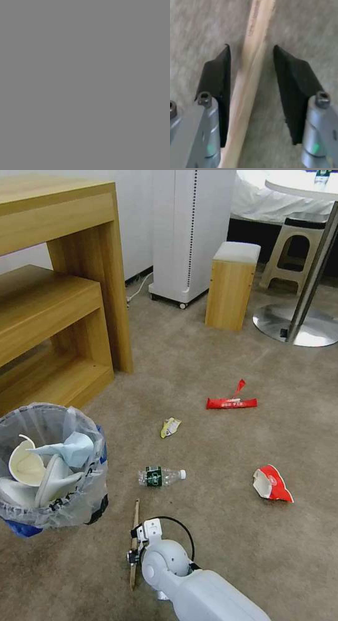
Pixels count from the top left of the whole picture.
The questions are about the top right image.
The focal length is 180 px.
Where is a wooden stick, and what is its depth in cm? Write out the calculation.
Position in the image: (258, 21)
Edge pixels: (242, 50), (264, 55)
Size in pixels = √((264 − 242)² + (55 − 50)²) = 23 px
True size ≈ 1.6 cm
Distance = focal length × true size ÷ size in pixels = 180 × 1.6 ÷ 23 = 12.5 cm
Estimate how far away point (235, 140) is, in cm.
12.5
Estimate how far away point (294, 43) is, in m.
0.123
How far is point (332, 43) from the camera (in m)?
0.118
